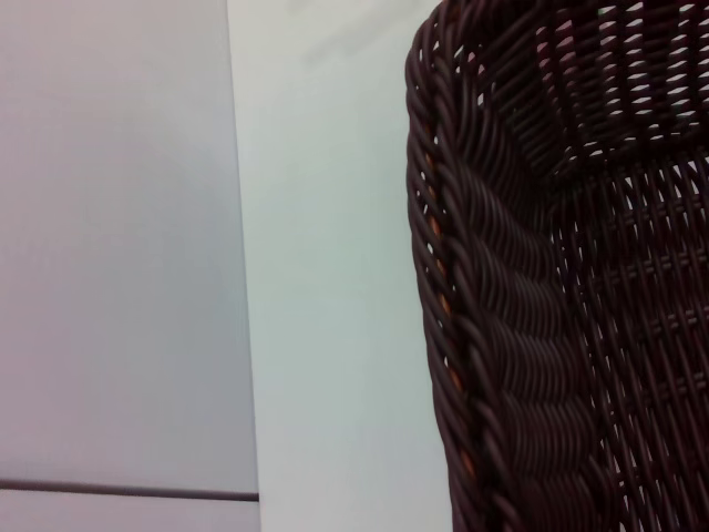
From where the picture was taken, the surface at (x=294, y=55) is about 15.4 inches away.
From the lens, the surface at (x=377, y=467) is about 13.8 inches away.
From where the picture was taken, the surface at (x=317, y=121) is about 15.1 inches away.
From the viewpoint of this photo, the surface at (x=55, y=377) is 11.3 inches away.
